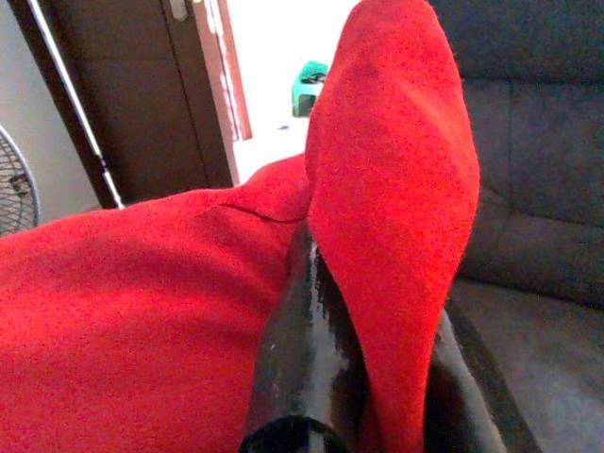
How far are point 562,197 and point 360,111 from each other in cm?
58.2

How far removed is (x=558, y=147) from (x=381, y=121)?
57.3 cm

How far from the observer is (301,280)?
0.063 m

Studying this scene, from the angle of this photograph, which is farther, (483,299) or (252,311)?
(483,299)

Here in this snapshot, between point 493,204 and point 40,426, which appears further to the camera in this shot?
point 493,204

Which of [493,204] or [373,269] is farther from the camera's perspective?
[493,204]

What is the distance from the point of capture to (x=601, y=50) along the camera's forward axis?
19.02 inches

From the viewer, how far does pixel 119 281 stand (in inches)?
3.84

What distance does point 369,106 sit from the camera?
0.067m

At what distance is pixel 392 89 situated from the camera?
0.068 meters

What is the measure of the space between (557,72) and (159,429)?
0.634 m

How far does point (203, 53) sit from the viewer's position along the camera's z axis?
1.012 metres

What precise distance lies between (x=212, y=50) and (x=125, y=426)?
1.092 m

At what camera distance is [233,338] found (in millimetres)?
89

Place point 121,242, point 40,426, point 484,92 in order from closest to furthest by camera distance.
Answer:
point 40,426 < point 121,242 < point 484,92

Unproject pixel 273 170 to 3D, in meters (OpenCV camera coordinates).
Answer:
(-0.008, -0.014, 0.105)

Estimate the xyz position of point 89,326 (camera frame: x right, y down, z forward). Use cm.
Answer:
(-5.2, 2.6, 9.1)

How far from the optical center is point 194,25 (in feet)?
3.219

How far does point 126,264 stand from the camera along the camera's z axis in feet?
0.325

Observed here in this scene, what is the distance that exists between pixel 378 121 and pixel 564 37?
23.07 inches

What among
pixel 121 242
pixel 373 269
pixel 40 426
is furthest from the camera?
pixel 121 242

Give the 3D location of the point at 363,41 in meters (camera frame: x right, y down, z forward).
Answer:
(0.012, -0.034, 0.073)
